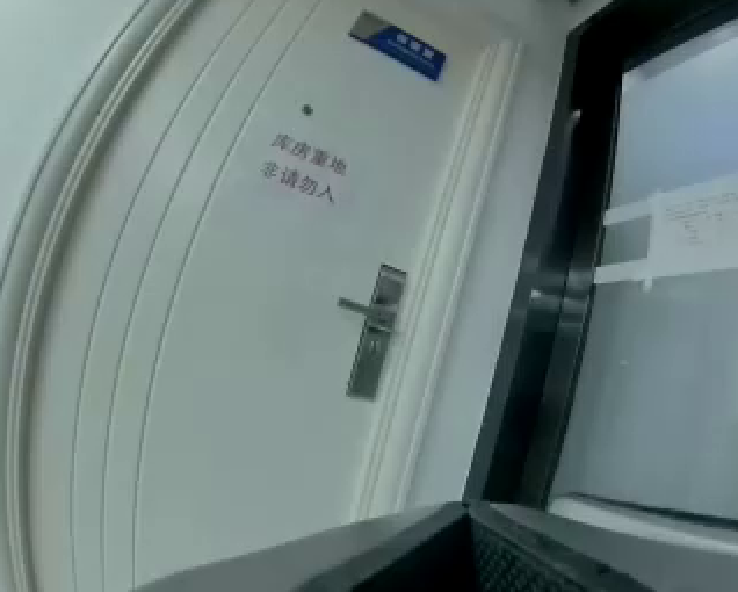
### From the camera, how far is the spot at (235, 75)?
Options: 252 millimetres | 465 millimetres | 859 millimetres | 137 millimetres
859 millimetres

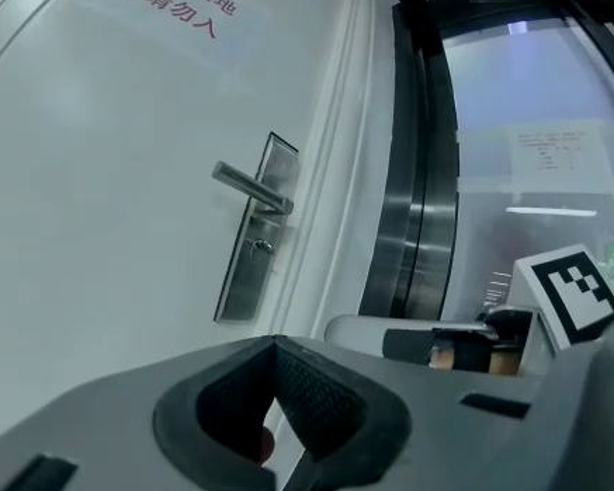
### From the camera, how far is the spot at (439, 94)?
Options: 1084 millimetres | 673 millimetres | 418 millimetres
673 millimetres

